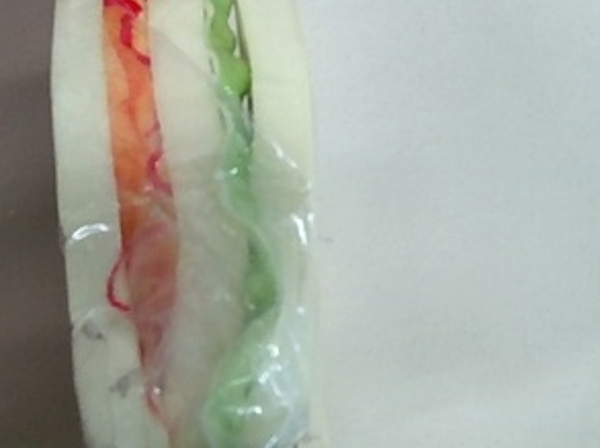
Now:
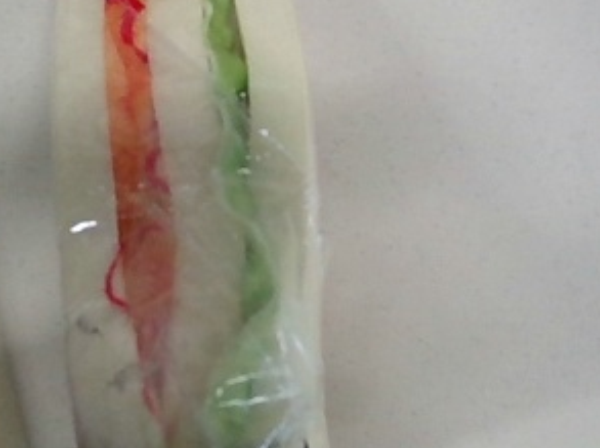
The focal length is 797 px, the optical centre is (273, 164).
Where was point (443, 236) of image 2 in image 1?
[494, 207]
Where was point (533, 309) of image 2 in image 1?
[557, 259]
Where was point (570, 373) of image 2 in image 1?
[583, 305]
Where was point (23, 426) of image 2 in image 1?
hidden
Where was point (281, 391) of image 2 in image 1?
moved
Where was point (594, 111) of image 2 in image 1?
[595, 121]
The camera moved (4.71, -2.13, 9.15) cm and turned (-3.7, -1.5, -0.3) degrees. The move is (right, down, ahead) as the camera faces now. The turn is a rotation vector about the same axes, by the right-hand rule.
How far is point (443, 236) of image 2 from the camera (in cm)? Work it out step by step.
In image 1: (494, 207)
Lens distortion: small
Corrected for the turn = (494, 207) rotated by (3.7, 1.5, 0.3) degrees = (516, 157)
Parallax in y = 157 − 236 = -79 px
Pixels from centre = 157 − 164 = -7 px
Depth = (focal length × move down − pixels from centre × move ahead) ÷ parallax = (797 × (-2.13) − (-7) × 9.15) ÷ (-79) = (-1697.61 − (-64.05)) ÷ (-79) = -1633.56 ÷ (-79) = 20.7 cm
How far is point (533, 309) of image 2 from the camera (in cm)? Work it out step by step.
In image 1: (557, 259)
Lens distortion: small
Corrected for the turn = (557, 259) rotated by (3.7, 1.5, 0.3) degrees = (579, 209)
Parallax in y = 209 − 309 = -100 px
Pixels from centre = 209 − 164 = 45 px
Depth = (focal length × move down − pixels from centre × move ahead) ÷ parallax = (797 × (-2.13) − 45 × 9.15) ÷ (-100) = (-1697.61 − 411.75) ÷ (-100) = -2109.36 ÷ (-100) = 21.1 cm
